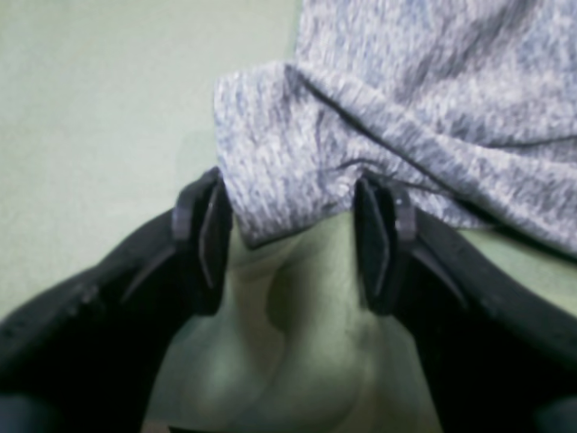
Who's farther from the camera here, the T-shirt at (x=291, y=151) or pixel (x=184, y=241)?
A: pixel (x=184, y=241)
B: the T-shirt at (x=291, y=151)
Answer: B
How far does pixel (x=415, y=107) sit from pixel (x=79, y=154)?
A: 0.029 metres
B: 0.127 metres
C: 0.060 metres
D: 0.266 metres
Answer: B
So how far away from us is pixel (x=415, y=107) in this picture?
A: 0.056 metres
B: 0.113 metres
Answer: B
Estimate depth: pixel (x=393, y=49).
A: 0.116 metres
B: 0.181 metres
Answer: A
